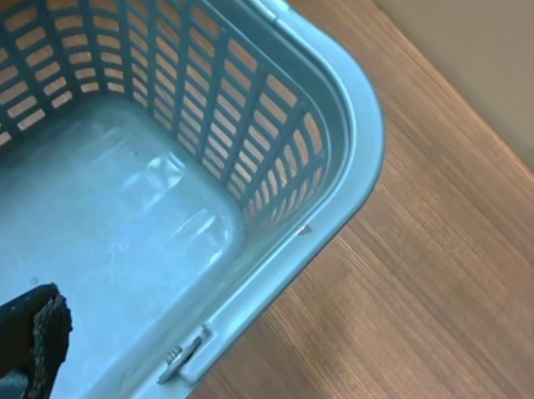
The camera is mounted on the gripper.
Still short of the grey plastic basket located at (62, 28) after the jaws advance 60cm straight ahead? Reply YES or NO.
NO
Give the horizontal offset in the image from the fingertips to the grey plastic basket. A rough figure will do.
20cm left
